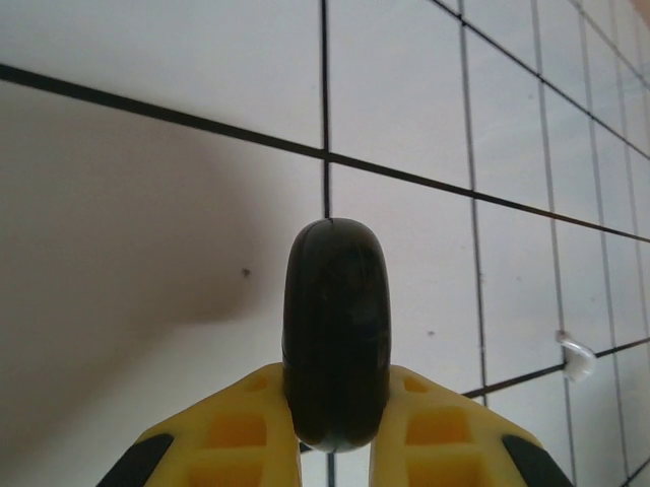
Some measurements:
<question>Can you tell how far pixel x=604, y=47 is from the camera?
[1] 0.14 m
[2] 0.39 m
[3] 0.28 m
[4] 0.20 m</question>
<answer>2</answer>
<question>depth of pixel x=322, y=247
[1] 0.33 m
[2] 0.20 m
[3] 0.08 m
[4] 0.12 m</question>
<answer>3</answer>
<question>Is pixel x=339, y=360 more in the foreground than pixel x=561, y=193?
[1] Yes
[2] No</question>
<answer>1</answer>
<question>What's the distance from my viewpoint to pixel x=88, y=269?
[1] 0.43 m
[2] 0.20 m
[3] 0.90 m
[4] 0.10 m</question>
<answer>4</answer>
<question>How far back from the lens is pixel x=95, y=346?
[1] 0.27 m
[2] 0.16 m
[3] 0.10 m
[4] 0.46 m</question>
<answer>3</answer>
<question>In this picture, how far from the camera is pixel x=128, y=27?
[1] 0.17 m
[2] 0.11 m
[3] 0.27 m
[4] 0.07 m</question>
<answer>2</answer>
